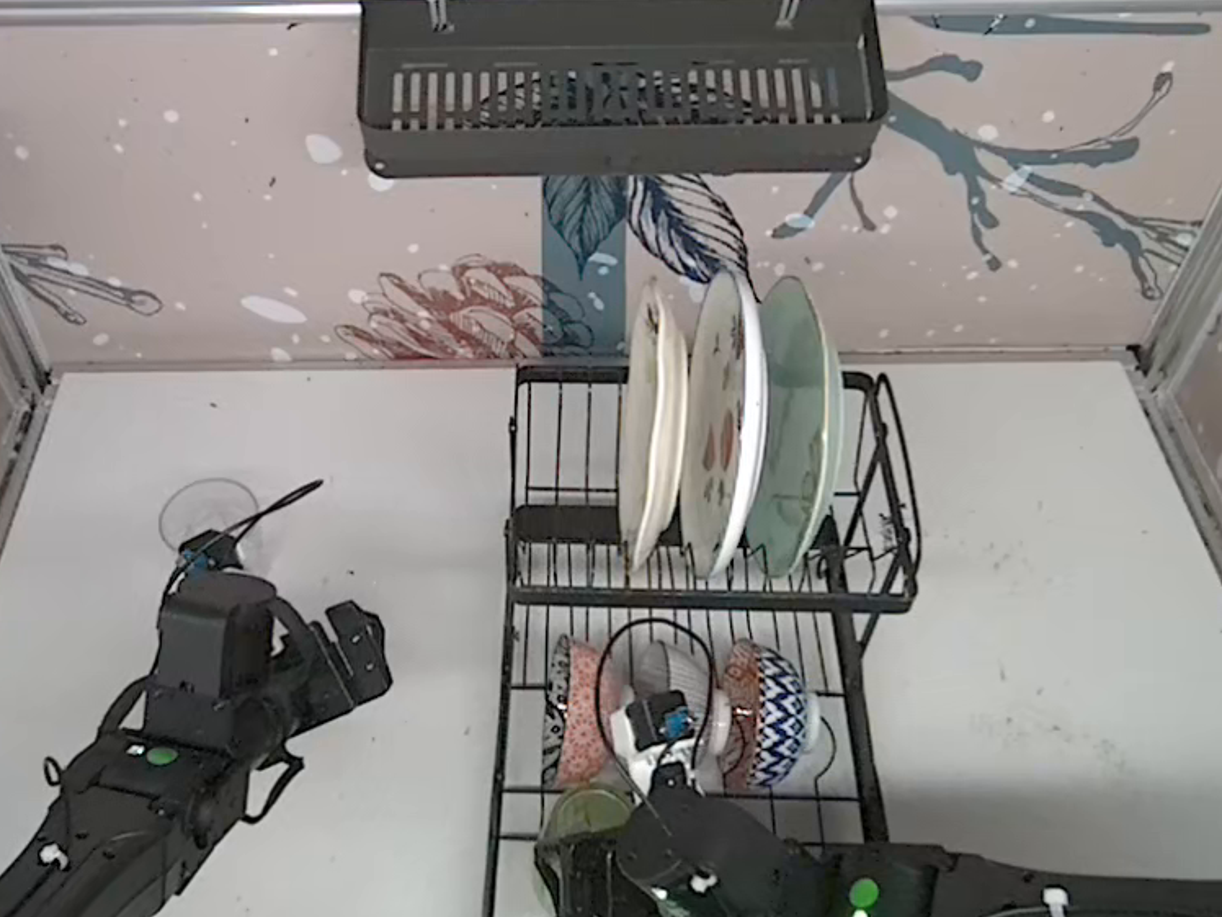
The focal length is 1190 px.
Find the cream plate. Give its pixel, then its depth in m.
(652, 453), 0.696 m
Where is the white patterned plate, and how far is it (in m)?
(731, 486), 0.692 m
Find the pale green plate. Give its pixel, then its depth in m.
(793, 502), 0.692 m
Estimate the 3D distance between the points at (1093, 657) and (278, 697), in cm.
69.2
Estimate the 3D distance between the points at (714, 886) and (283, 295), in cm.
81.6
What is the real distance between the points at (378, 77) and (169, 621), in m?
0.50
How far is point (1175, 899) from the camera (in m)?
0.51
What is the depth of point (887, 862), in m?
0.60
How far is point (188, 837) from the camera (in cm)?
60.8
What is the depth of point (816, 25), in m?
0.95
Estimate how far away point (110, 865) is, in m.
0.55
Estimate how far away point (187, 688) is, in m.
0.66
